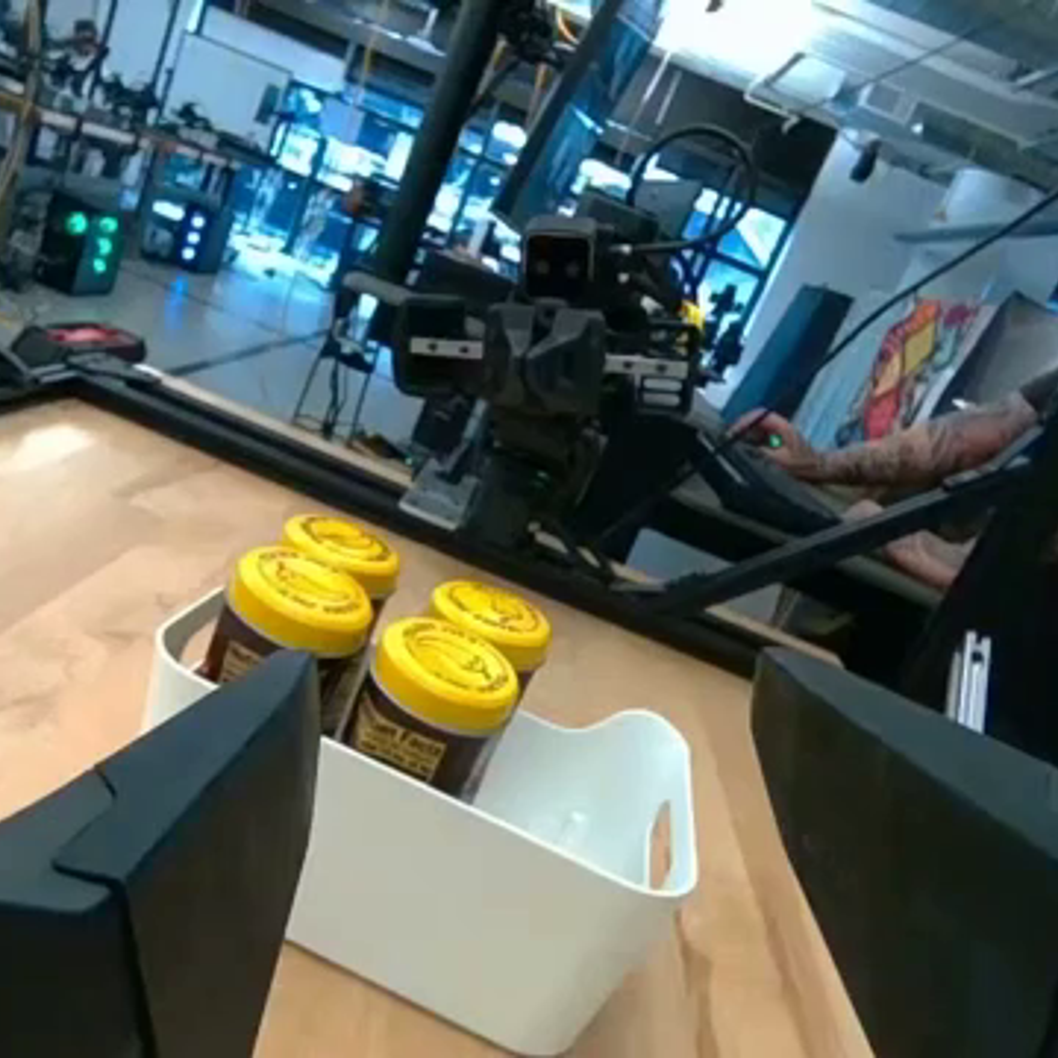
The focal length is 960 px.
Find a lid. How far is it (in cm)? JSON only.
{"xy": [445, 674], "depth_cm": 29.8}
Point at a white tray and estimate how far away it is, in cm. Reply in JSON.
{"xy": [483, 906], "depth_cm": 29.9}
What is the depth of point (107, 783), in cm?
7.3
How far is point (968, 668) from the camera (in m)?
0.720
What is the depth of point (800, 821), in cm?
9.3
